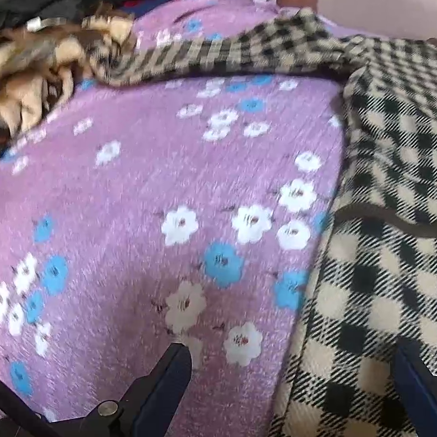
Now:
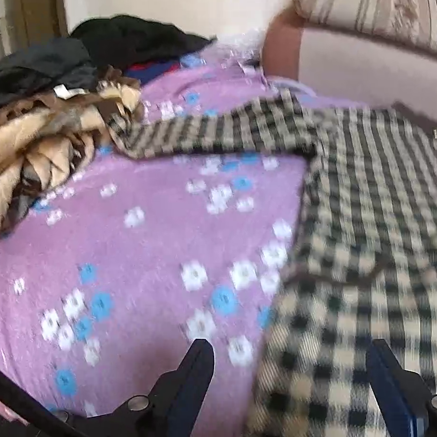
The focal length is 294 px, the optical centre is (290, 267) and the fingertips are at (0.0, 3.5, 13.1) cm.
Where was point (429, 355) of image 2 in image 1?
out of view
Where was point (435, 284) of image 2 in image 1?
out of view
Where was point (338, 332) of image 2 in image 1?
[418, 295]
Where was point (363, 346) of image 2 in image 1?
out of view
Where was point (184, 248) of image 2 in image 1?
[168, 187]
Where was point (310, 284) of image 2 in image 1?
[375, 225]
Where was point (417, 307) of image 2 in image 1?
out of view
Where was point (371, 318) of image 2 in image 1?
out of view
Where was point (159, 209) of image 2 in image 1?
[140, 140]
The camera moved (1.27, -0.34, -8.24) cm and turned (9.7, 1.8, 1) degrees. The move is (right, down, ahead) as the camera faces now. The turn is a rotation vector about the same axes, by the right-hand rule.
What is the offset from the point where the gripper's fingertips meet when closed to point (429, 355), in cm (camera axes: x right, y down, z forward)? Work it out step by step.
Match in image 1: out of view, so can't triangulate
Estimated depth ≈ 20.0 cm
Right of the camera ≈ 10.6 cm
Down from the camera ≈ 6.7 cm
Offset = (right, down, depth) − fingertips = (10.6, 6.7, 20.0) − (0.0, 3.5, 13.1) = (10.6, 3.2, 6.9) cm
If I closed now, would that point be between the fingertips? no
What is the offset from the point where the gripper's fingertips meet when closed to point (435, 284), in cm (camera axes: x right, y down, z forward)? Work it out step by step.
Match in image 1: out of view, so can't triangulate
Estimated depth ≈ 24.1 cm
Right of the camera ≈ 13.0 cm
Down from the camera ≈ 1.5 cm
Offset = (right, down, depth) − fingertips = (13.0, 1.5, 24.1) − (0.0, 3.5, 13.1) = (13.0, -2.0, 11.0) cm
If I closed now, would that point be between the fingertips? no
